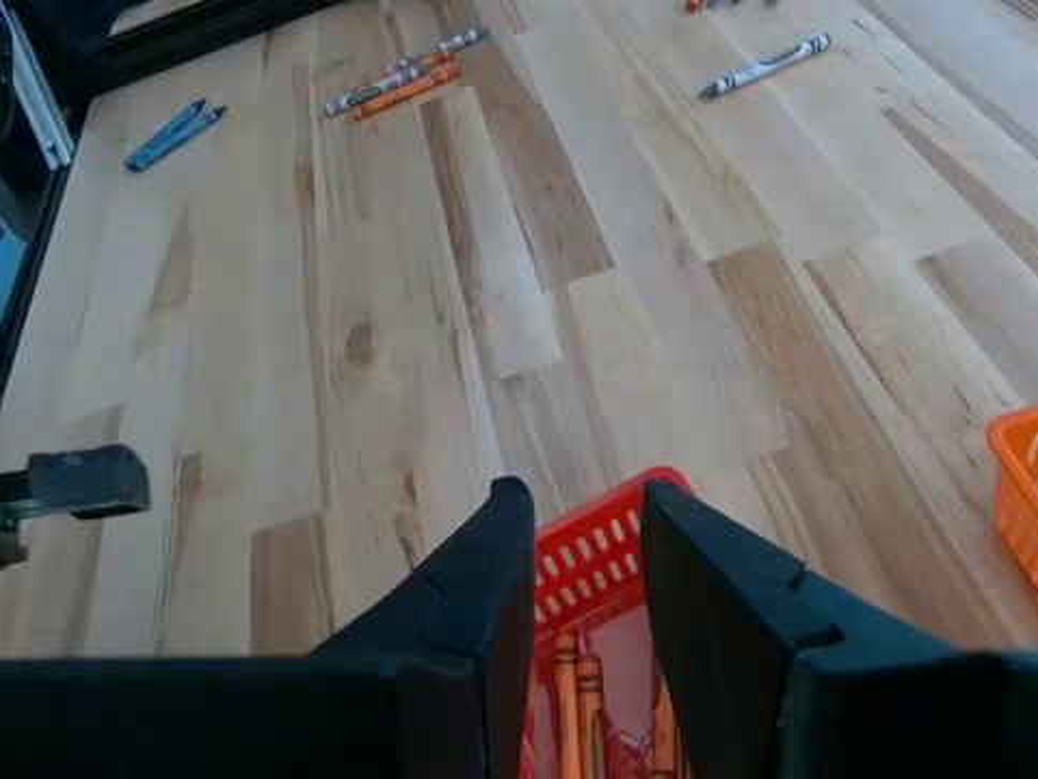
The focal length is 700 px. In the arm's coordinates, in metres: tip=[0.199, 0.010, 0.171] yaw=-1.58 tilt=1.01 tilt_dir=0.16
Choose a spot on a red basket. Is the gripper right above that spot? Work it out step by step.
Red basket: at (591, 591)
Spot straight below the gripper: (692, 731)
Error right in the image ~ -0.030 m
Error up in the image ~ 0.048 m
Image right, in the arm's axes = (cos(yaw), sin(yaw)) = (cos(-1.58), sin(-1.58)) = (-0.009, -1.000)
Image up, in the arm's axes = (-sin(yaw), cos(yaw)) = (1.000, -0.009)
Move = error right * image right + error up * image up = -0.030 * (-0.009, -1.000) + 0.048 * (1.000, -0.009) = (0.048, 0.030) m
Target = tip + move = (0.199, 0.010) + (0.048, 0.030) = (0.247, 0.040) m
Length of the move = sqrt(0.048**2 + 0.030**2) = 0.057 m
Lined up (within 0.02 m)? 0.057 >= 0.02, so no
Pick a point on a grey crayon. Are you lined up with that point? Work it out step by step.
Grey crayon: at (729, 83)
Spot straight below the gripper: (692, 731)
Error right in the image ~ 0.076 m
Error up in the image ~ 0.378 m
Image right, in the arm's axes = (cos(yaw), sin(yaw)) = (cos(-1.58), sin(-1.58)) = (-0.009, -1.000)
Image up, in the arm's axes = (-sin(yaw), cos(yaw)) = (1.000, -0.009)
Move = error right * image right + error up * image up = 0.076 * (-0.009, -1.000) + 0.378 * (1.000, -0.009) = (0.377, -0.079) m
Target = tip + move = (0.199, 0.010) + (0.377, -0.079) = (0.576, -0.069) m
Length of the move = sqrt(0.377**2 + (-0.079)**2) = 0.385 m
Lined up (within 0.02 m)? 0.385 >= 0.02, so no
